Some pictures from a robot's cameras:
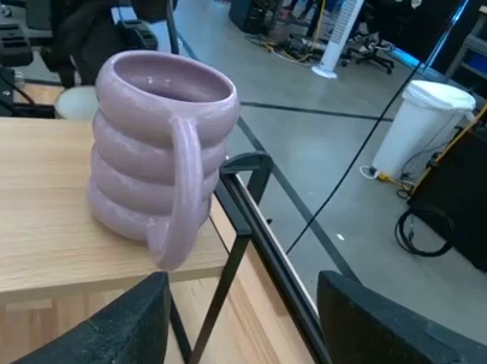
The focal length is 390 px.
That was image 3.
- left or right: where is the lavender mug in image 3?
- left
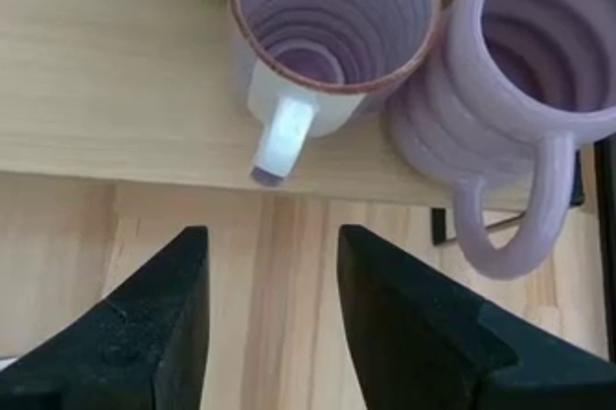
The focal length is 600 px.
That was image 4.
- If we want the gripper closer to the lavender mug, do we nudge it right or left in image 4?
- right
